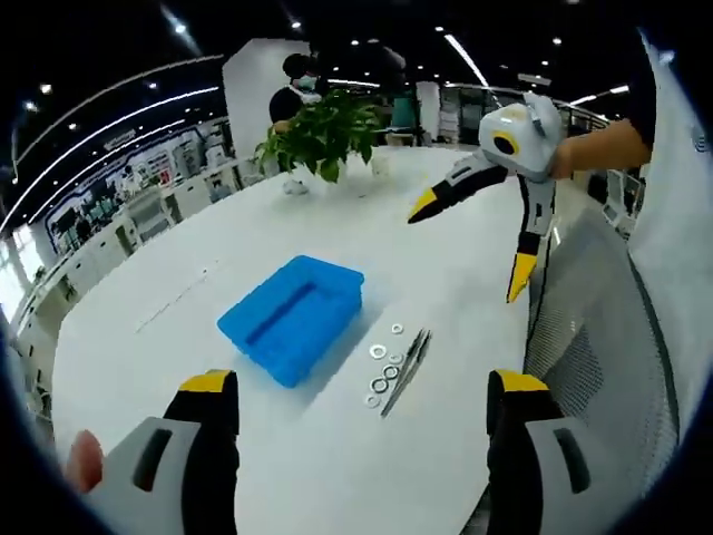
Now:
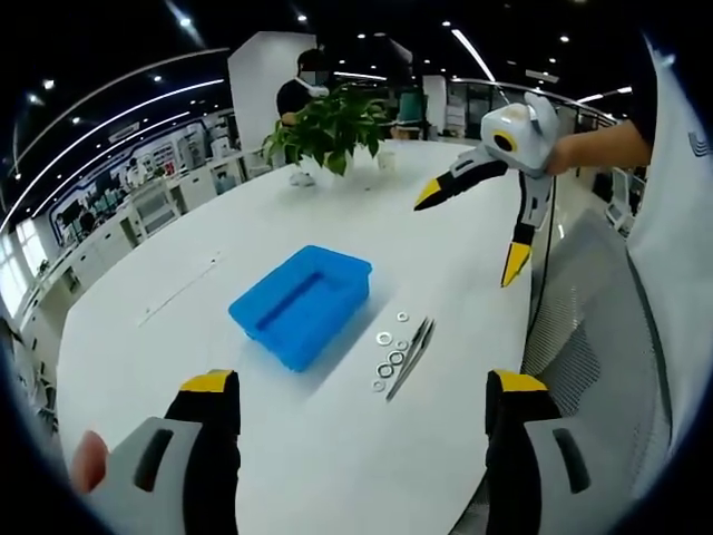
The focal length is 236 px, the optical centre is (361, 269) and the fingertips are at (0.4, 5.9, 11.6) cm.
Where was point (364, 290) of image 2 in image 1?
[357, 301]
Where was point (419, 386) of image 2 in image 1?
[417, 400]
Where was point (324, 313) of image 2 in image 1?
[315, 326]
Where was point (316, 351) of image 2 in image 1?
[309, 365]
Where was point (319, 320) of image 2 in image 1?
[309, 333]
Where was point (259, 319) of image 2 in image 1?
[249, 332]
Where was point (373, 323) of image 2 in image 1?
[367, 336]
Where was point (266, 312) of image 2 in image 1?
[258, 325]
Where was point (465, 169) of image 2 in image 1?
[462, 177]
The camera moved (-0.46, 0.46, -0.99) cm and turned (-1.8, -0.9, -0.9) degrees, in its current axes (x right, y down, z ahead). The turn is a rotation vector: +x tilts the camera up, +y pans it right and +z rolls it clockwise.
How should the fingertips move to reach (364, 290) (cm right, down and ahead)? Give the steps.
In image 1: (357, 301)
Lens distortion: small
Without the rotation = (357, 301) rotated by (1.8, 0.9, 0.9) degrees = (360, 293)
Parallax in x = 360 - 364 = -4 px, too small to triangulate
Depth by eye ≈ 32.1 cm
Right of the camera = (x - centre x) × depth / focal length = (364 - 361) × 32.1 / 236 = 0.4 cm
Down from the camera = (y - centre y) × depth / focal length = (290 - 269) × 32.1 / 236 = 2.9 cm
Offset = (right, down, depth) - fingertips = (0.4, 2.9, 32.1) - (0.4, 5.9, 11.6) = (0.0, -3.0, 20.5) cm
Would the fingertips close on that exact spot? no
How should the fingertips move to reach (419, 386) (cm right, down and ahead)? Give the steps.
In image 1: (417, 400)
Lens distortion: too large to triangulate
Depth by eye ≈ 22.4 cm
Right of the camera ≈ 6.3 cm
Down from the camera ≈ 12.6 cm
Offset = (right, down, depth) - fingertips = (6.3, 12.6, 22.4) - (0.4, 5.9, 11.6) = (5.9, 6.7, 10.8) cm
Would the fingertips close on that exact spot? no
